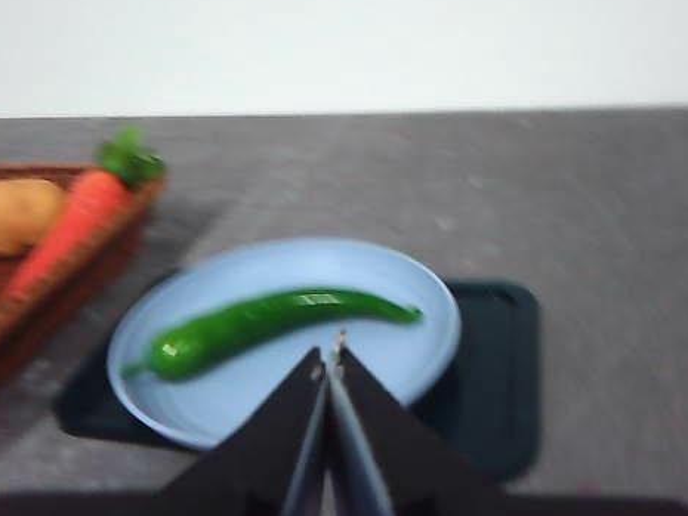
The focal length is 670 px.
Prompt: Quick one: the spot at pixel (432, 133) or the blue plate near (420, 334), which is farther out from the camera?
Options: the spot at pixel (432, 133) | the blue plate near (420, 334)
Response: the spot at pixel (432, 133)

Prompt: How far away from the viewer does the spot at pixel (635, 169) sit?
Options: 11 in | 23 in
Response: 23 in

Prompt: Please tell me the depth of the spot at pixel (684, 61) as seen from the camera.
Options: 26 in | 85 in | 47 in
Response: 26 in

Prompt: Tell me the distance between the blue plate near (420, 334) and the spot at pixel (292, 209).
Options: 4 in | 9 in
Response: 9 in

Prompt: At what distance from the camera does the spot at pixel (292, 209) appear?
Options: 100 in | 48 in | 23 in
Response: 23 in

